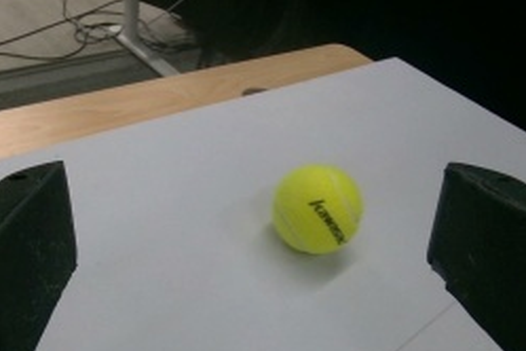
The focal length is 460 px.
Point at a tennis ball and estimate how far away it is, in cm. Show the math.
Position in the image: (317, 204)
Endpoints: (273, 209), (362, 209)
Apparent size = 362 - 273 = 89 px
True size ≈ 6.2 cm
Depth = focal length × true size / apparent size = 460 × 6.2 / 89 = 32.0 cm
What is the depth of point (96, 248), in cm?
32.4
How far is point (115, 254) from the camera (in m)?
0.323
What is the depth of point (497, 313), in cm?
8.4
